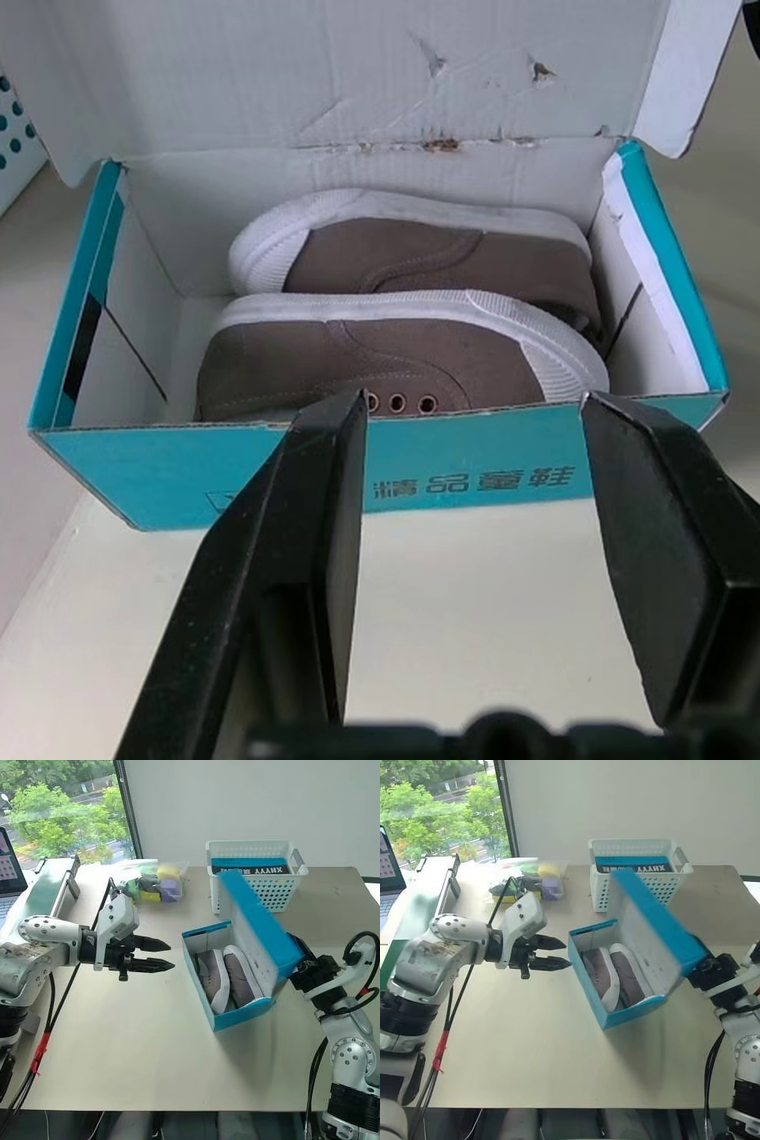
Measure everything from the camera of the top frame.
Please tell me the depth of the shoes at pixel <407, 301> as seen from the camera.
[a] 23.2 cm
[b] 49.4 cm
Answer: [a] 23.2 cm
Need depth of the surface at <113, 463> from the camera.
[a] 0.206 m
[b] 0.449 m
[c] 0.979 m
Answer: [a] 0.206 m
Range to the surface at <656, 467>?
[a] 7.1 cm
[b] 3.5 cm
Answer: [a] 7.1 cm
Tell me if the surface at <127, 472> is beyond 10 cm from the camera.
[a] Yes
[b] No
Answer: [a] Yes
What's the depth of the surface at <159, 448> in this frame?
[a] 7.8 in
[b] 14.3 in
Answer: [a] 7.8 in
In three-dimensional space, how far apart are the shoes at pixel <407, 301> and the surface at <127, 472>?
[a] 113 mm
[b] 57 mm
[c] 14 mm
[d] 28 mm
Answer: [a] 113 mm
